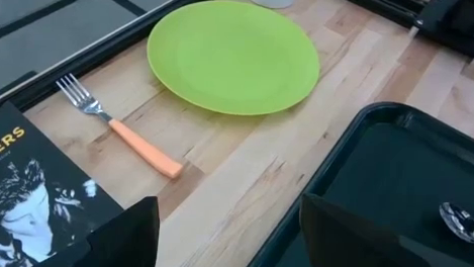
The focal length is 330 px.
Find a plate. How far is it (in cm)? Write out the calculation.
Pixel: (232, 54)
Opposite edges: (148, 58), (317, 58)
Size in pixels = 317 - 148 = 169 px
Real size ~ 25.5 cm
Depth = focal length * real size / size in pixels = 330 * 25.5 / 169 = 49.8 cm
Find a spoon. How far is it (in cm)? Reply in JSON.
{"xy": [460, 220], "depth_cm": 35.4}
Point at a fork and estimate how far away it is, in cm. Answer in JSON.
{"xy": [85, 102], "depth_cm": 42.8}
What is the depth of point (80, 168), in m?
0.341
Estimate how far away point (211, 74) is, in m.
0.476
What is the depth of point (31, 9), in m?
2.178
